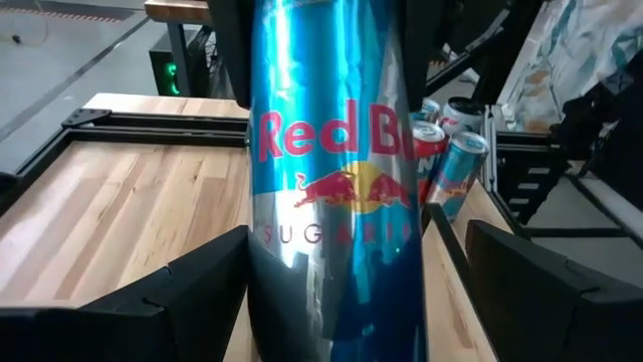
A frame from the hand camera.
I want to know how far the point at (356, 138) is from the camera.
8.2 centimetres
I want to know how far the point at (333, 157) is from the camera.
8.1 centimetres
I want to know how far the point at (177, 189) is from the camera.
50.2 centimetres
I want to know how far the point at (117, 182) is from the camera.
50.1 centimetres
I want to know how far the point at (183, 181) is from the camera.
51.7 centimetres
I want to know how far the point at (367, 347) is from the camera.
7.4 centimetres
